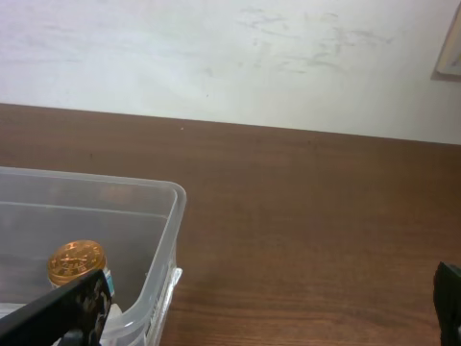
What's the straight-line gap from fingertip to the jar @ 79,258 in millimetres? around 201 millimetres
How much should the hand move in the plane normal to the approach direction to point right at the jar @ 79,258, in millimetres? left by 138 millimetres, then down by 88 millimetres
